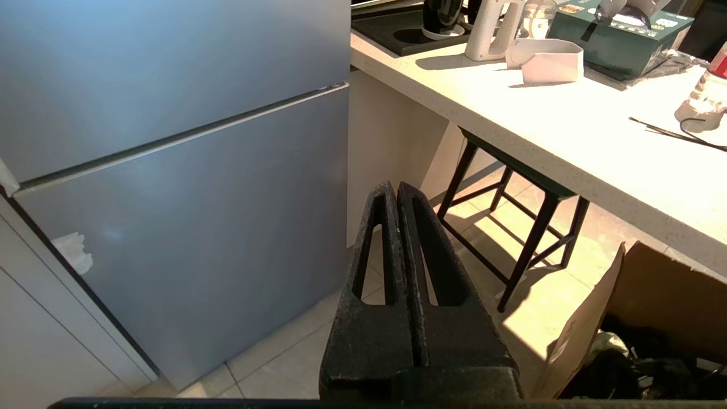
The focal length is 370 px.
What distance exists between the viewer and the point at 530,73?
70.3 centimetres

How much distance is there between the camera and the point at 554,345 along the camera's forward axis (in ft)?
3.949

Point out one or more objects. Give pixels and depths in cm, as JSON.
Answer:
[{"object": "cardboard box", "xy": [653, 318], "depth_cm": 109.5}]

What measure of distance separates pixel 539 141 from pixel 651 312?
0.890 metres

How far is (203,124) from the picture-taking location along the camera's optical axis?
25.59 inches

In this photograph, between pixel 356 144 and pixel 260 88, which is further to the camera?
pixel 356 144

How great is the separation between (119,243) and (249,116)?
0.335m

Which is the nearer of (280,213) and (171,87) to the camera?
(171,87)

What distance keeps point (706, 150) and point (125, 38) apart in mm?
883

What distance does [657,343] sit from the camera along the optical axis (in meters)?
1.106

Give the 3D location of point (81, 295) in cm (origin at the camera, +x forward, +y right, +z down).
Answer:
(78.0, -60.1, 19.8)

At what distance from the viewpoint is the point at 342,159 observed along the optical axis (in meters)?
0.938

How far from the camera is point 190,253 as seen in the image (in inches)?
31.12

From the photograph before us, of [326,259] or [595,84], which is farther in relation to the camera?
[326,259]

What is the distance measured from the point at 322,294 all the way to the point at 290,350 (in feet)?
0.664

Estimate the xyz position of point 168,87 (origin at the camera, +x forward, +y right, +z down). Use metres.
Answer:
(0.581, -0.307, -0.181)

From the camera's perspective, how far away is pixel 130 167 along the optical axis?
61.1 centimetres

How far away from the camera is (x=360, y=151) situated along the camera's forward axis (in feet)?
3.540
